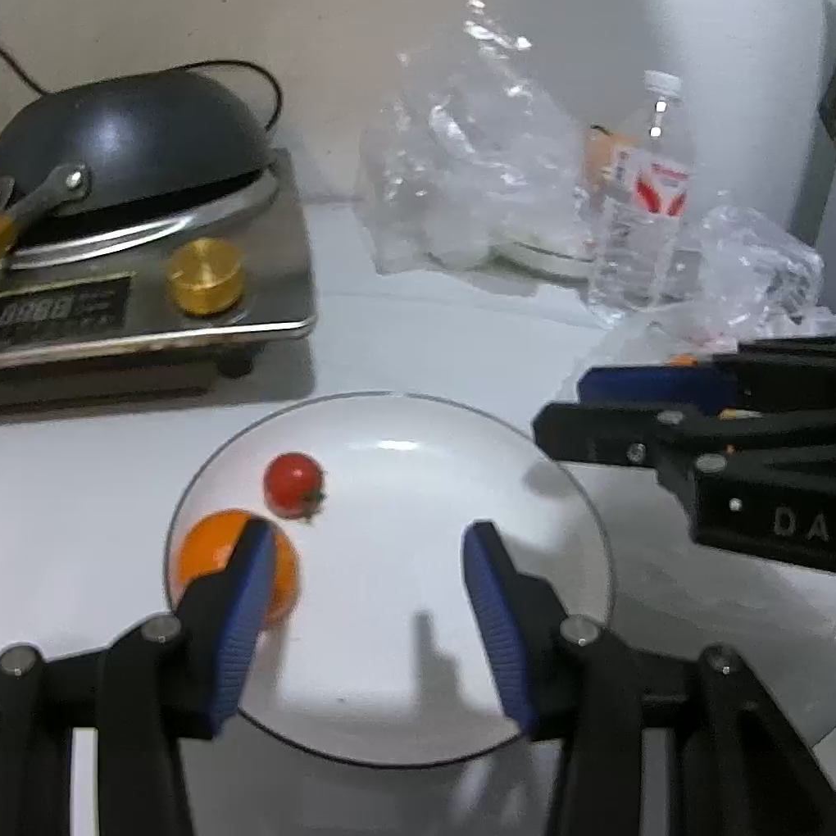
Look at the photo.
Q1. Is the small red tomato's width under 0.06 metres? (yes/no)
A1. Yes

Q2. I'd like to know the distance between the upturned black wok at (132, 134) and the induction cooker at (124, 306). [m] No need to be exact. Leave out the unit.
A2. 0.17

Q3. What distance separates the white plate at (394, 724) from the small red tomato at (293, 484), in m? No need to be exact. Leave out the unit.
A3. 0.11

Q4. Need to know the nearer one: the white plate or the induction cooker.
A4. white plate

